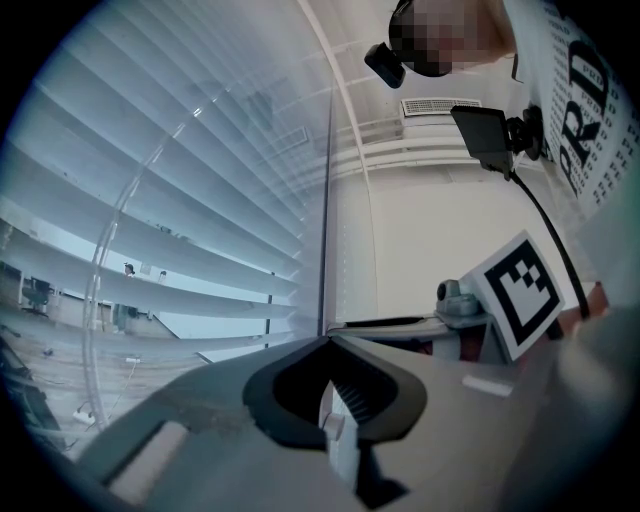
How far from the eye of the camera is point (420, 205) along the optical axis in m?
1.609

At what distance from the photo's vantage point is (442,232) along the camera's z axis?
1.411 m

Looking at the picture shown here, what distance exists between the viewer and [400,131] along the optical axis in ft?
5.069

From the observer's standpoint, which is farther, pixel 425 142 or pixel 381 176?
pixel 381 176

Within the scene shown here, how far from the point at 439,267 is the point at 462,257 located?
298 mm

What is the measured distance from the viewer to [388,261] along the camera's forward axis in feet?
5.059

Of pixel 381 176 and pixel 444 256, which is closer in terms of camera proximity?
pixel 444 256

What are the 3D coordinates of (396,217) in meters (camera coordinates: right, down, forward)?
(0.896, -0.460, 1.678)

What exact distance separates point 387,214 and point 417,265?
71.3 centimetres

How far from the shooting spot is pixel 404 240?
61.09 inches

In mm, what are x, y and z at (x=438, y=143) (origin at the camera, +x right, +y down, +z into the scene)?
(1288, -1242, 1186)

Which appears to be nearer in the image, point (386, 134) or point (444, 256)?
point (444, 256)

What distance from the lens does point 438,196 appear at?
1552mm

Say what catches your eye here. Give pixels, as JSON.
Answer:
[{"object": "clear wand", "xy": [98, 262]}]

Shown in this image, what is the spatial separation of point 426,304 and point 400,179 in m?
1.650

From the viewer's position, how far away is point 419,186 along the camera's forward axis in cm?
169.8

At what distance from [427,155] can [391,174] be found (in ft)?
1.990

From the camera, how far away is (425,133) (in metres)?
1.212
